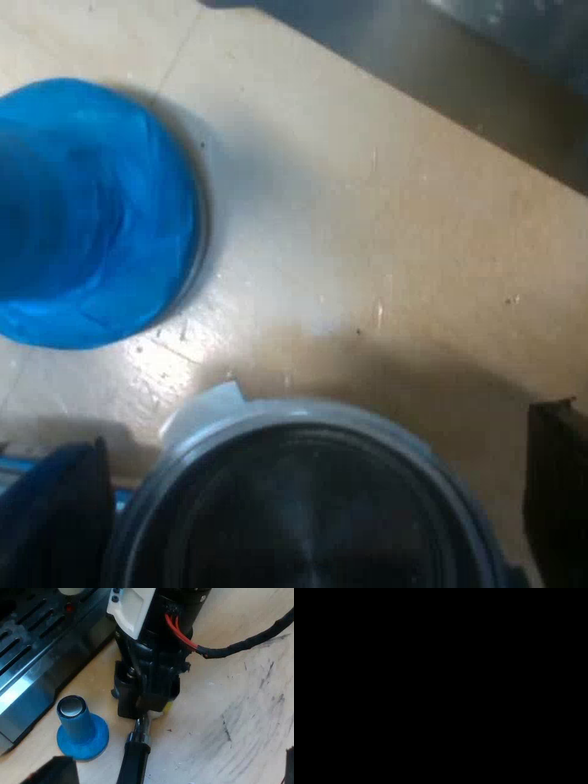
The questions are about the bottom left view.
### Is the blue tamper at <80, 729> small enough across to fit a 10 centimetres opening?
yes

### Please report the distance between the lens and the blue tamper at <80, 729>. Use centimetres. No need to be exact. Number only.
30

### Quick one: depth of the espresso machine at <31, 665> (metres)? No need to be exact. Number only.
0.32

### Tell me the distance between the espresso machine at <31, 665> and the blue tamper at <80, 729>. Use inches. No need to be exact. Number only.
3

